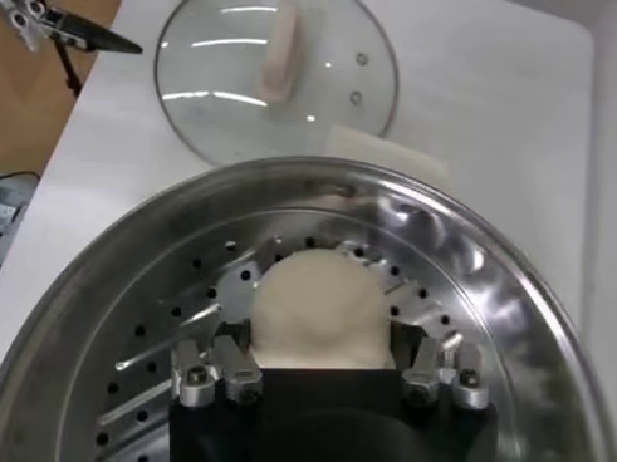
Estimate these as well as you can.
From the lens, point x=430, y=437 is about 13.2 cm away.
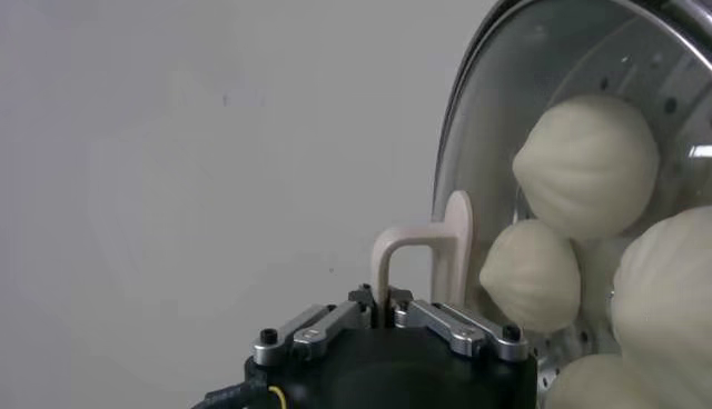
From the lens, point x=83, y=42 is about 47.0 cm away.
